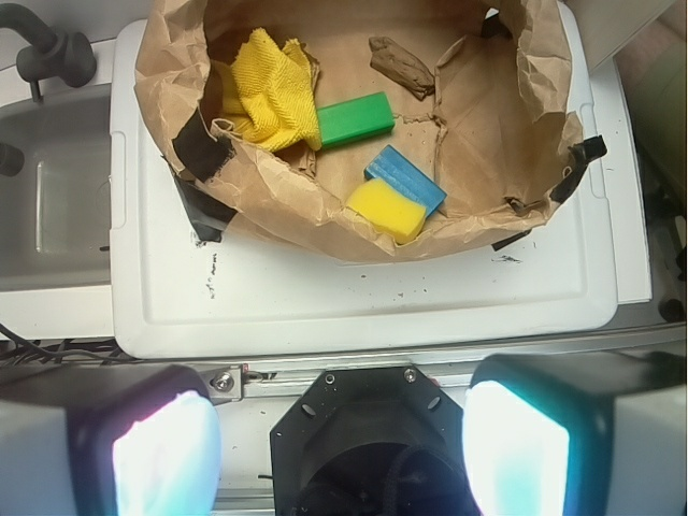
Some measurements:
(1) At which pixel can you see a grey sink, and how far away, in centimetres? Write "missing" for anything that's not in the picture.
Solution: 55,204, 37.9 centimetres
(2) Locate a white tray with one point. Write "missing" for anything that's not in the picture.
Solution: 355,296
